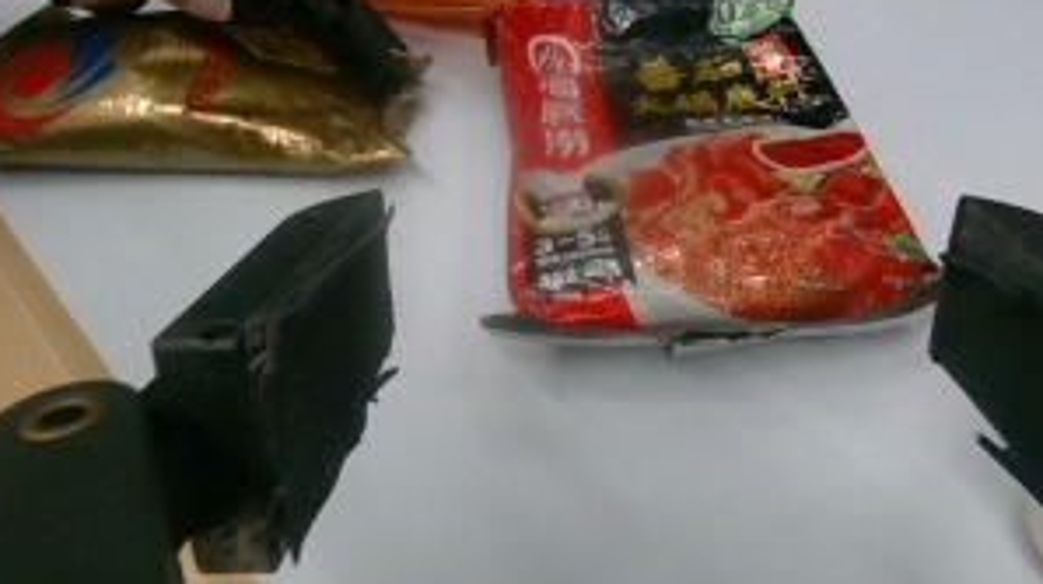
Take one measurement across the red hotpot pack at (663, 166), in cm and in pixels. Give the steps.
Real span ≈ 13.4 cm
Edges: (512, 166), (876, 166)
Span in the image = 876 - 512 = 364 px
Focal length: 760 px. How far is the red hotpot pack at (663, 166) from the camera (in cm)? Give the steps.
Distance = focal length × real span / span in the image = 760 × 13.4 / 364 = 28.0 cm
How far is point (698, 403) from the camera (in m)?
0.239
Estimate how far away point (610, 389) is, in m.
0.242
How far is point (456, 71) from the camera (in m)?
0.366
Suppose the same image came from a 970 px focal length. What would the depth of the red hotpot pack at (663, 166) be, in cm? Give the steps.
Distance = focal length × real span / span in the image = 970 × 13.4 / 364 = 35.7 cm
